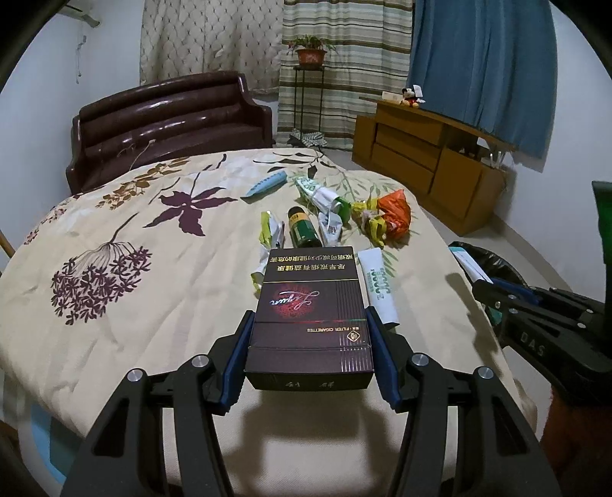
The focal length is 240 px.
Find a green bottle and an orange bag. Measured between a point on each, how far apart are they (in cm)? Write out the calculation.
Green bottle: pixel (302, 229), depth ≈ 22.3 cm
Orange bag: pixel (396, 214), depth ≈ 23.9 cm
Gap across the image ≈ 10.2 cm
Depth gap = 23.9 − 22.3 = 1.6 cm
Distance = √(gap across the image² + depth gap²) = √(10.2² + 1.6²) = 10.3 cm
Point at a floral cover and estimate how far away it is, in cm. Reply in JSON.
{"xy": [134, 249], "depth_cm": 21.5}
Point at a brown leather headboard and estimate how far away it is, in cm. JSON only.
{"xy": [168, 119], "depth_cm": 169.7}
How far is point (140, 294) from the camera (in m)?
0.17
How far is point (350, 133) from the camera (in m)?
2.31
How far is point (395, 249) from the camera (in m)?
0.24
